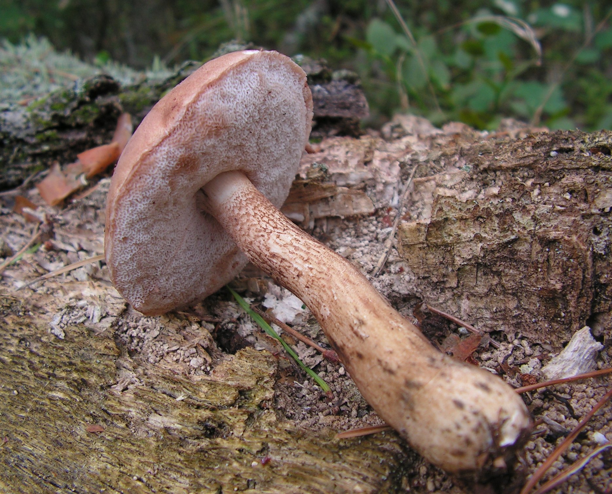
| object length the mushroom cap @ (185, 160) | 7.3 cm |
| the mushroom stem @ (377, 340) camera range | 10.6 cm |
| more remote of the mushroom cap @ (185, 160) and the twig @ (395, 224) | The twig |
